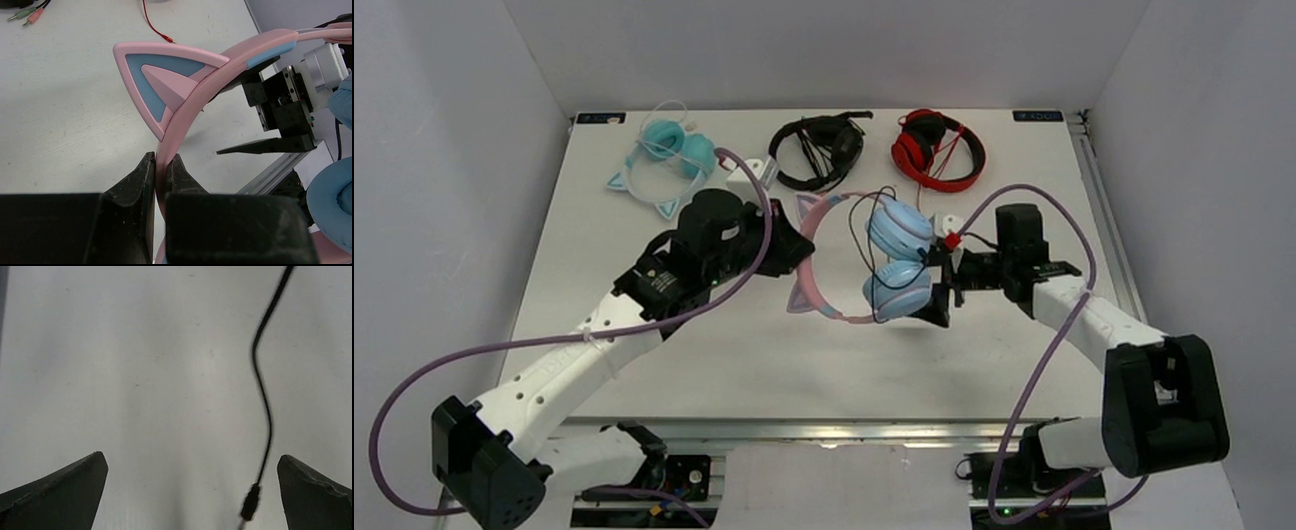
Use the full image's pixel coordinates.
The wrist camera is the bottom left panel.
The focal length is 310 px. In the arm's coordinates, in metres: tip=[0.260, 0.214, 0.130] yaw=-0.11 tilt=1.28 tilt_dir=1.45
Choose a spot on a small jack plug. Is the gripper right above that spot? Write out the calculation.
Small jack plug: at (247, 507)
Spot straight below the gripper: (194, 502)
Offset right in the image ≈ 0.044 m
Offset up in the image ≈ -0.003 m
Image right, in the arm's axes = (cos(yaw), sin(yaw)) = (cos(-0.11), sin(-0.11)) = (0.994, -0.110)
Image up, in the arm's axes = (-sin(yaw), cos(yaw)) = (0.110, 0.994)
Move = offset right · image right + offset up · image up = 0.044 · (0.994, -0.110) + (-0.003) · (0.110, 0.994) = (0.043, -0.008) m
Target = tip + move = (0.260, 0.214) + (0.043, -0.008) = (0.303, 0.206) m
Length of the move = √(0.043² + (-0.008)²) = 0.044 m
Lined up (within 0.02 m)? 0.044 ≥ 0.02, so no
